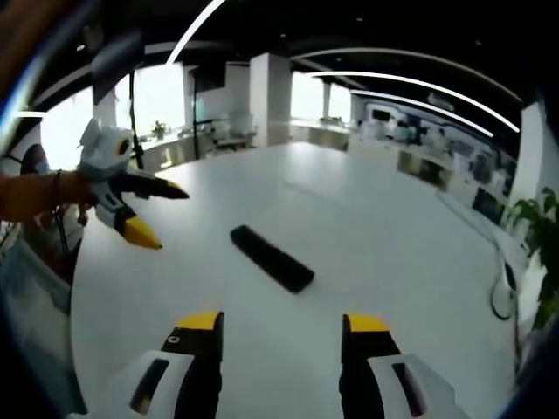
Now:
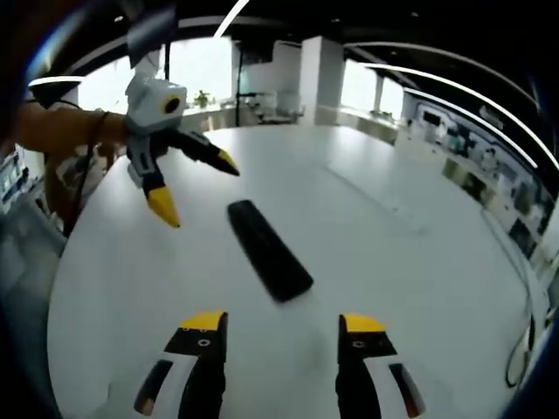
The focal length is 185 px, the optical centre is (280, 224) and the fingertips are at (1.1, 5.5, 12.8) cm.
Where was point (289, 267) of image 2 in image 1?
[293, 267]
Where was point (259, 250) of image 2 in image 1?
[265, 259]
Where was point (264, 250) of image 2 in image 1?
[270, 259]
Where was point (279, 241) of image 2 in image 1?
[278, 249]
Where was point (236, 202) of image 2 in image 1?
[235, 228]
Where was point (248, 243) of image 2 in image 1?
[255, 256]
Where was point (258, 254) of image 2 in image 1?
[264, 261]
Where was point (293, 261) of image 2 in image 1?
[295, 262]
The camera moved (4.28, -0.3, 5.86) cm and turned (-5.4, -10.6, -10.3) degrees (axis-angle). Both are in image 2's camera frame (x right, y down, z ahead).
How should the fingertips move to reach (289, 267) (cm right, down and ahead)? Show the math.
In image 1: (293, 267)
Lens distortion: small
Without the rotation = (293, 267) rotated by (5.4, 10.6, 10.3) degrees = (321, 255)
Shift in x = 321 - 289 = 32 px
Pixels from centre = 321 - 280 = 41 px
Depth = (focal length · move right - pixels from centre · move ahead) / shift = (185 · 4.28 - 41 · 5.86) / 32 = (791.8 - 240.26) / 32 = 551.54 / 32 = 17.2 cm
Right of the camera = (x - centre x) · depth / focal length = (289 - 280) · 17.2 / 185 = 0.8 cm
Down from the camera = (y - centre y) · depth / focal length = (267 - 224) · 17.2 / 185 = 4.0 cm
From the fingertips = (right, down, depth) - fingertips = (0.8, 4.0, 17.2) - (1.1, 5.5, 12.8) = (-0.3, -1.5, 4.4) cm
Between the fingers? no
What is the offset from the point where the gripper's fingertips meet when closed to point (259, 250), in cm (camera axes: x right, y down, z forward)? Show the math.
In image 1: (265, 259)
Lens distortion: small
Without the rotation = (265, 259) rotated by (5.4, 10.6, 10.3) degrees = (295, 241)
Shift in x = 295 - 259 = 36 px
Pixels from centre = 295 - 280 = 15 px
Depth = (focal length · move right - pixels from centre · move ahead) / shift = (185 · 4.28 - 15 · 5.86) / 36 = (791.8 - 87.9) / 36 = 703.9 / 36 = 19.6 cm
Right of the camera = (x - centre x) · depth / focal length = (259 - 280) · 19.6 / 185 = -2.2 cm
Down from the camera = (y - centre y) · depth / focal length = (250 - 224) · 19.6 / 185 = 2.8 cm
From the fingertips = (right, down, depth) - fingertips = (-2.2, 2.8, 19.6) - (1.1, 5.5, 12.8) = (-3.3, -2.7, 6.8) cm
Between the fingers? no
